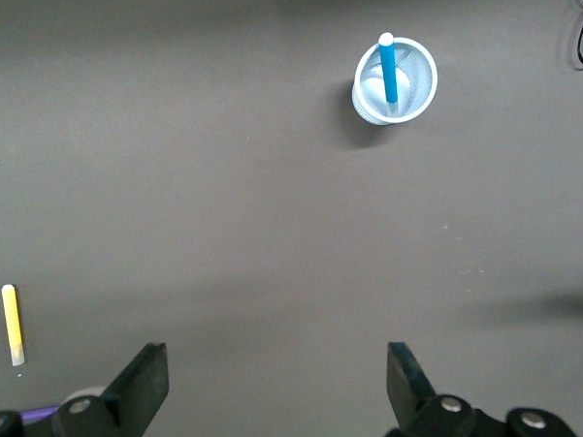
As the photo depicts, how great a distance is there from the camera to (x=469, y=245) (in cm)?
53.8

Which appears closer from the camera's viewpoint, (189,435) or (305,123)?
(305,123)

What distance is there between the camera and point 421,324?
0.560 m

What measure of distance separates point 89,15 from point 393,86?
0.419 meters

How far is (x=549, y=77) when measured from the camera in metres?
0.496

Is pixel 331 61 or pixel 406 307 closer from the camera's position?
pixel 331 61

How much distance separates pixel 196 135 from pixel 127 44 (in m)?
0.153

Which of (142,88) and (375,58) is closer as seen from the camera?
(375,58)

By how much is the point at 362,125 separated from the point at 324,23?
143 mm

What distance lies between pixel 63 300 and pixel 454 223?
0.603 metres

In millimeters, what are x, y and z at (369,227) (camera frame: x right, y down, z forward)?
(112, 13, 540)

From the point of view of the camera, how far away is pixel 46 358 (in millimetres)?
599

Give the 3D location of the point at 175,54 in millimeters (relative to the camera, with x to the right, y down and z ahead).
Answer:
(-159, -224, 515)

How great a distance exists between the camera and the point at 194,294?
56.9 centimetres

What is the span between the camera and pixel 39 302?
58.4cm

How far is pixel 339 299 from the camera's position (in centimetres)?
56.0

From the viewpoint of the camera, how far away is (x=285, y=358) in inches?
22.78

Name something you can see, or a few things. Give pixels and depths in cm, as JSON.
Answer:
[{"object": "blue marker", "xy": [387, 67], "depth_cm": 42.2}, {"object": "blue cup", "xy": [427, 81], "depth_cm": 42.7}]
